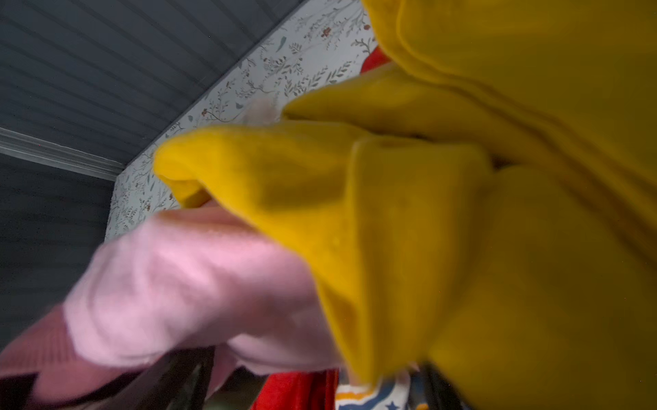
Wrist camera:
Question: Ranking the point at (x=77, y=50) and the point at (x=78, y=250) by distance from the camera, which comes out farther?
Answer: The point at (x=78, y=250)

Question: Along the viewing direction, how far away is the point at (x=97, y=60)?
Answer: 45 centimeters

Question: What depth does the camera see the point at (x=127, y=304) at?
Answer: 7 centimeters

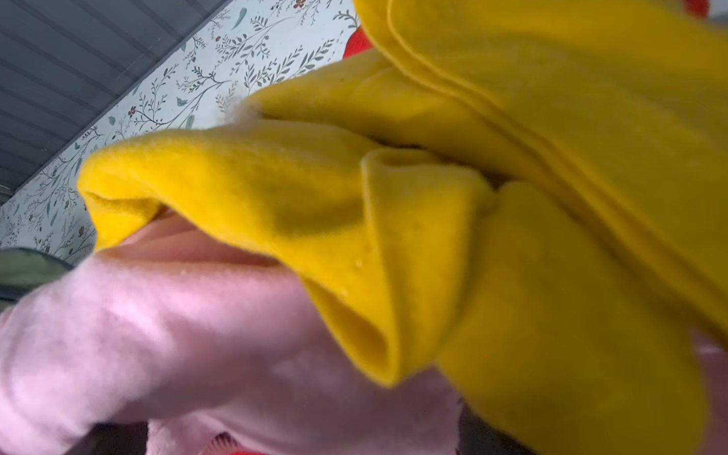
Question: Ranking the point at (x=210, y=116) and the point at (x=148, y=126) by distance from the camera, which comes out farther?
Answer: The point at (x=148, y=126)

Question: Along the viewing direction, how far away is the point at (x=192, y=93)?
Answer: 39 centimeters

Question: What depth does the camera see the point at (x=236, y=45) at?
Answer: 37 centimeters

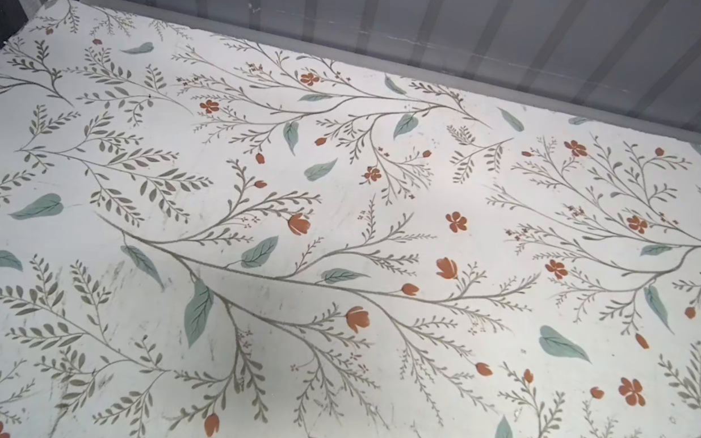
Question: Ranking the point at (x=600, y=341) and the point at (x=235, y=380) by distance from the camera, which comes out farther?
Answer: The point at (x=600, y=341)

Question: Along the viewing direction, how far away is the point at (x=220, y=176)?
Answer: 27 centimeters

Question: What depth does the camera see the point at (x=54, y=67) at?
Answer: 30 centimeters

